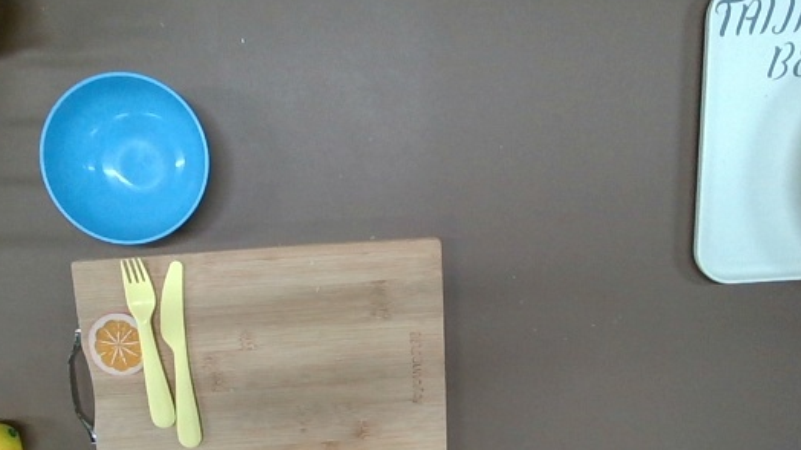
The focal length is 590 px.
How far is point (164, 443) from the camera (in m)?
0.55
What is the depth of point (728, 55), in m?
0.51
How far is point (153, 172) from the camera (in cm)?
51.4
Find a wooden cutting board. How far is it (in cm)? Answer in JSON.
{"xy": [315, 342], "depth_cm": 53.8}
